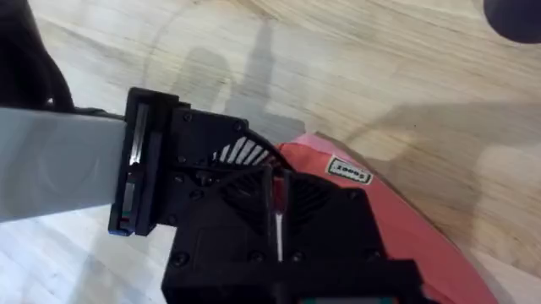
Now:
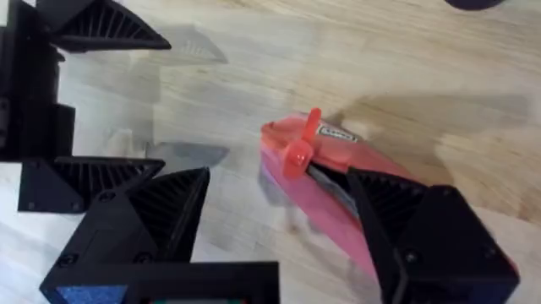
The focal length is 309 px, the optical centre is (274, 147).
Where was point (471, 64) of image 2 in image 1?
[516, 104]
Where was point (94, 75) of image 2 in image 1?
[118, 76]
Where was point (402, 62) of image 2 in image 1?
[436, 93]
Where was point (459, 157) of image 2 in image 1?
[491, 206]
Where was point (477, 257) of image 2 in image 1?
on the gripper
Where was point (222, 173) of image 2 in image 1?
hidden
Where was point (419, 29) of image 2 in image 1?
[460, 59]
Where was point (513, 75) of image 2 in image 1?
out of view
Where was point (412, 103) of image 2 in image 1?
[443, 140]
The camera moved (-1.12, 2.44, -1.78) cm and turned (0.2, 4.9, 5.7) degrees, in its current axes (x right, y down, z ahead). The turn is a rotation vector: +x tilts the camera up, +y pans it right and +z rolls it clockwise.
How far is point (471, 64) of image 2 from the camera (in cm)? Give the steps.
Same point in image 1: (516, 104)
Lens distortion: small
Without the rotation = (516, 104) rotated by (-0.2, -4.9, -5.7) degrees = (471, 86)
Parallax in y = 86 - 64 = 22 px
Pixels from centre = 86 - 147 = -61 px
Depth = (focal length * move down - pixels from centre * move ahead) / parallax = (309 * 2.44 - (-61) * (-1.78)) / 22 = (753.96 - 108.58) / 22 = 645.38 / 22 = 29.3 cm
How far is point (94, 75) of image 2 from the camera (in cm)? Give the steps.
Same point in image 1: (118, 76)
Lens distortion: small
Without the rotation = (118, 76) rotated by (-0.2, -4.9, -5.7) degrees = (77, 92)
Parallax in x = 77 - 94 = -17 px
Pixels from centre = 77 - 274 = -197 px
Depth = (focal length * move right - pixels from centre * move ahead) / parallax = (309 * (-1.12) - (-197) * (-1.78)) / (-17) = (-346.08 - 350.66) / (-17) = -696.74 / (-17) = 41.0 cm
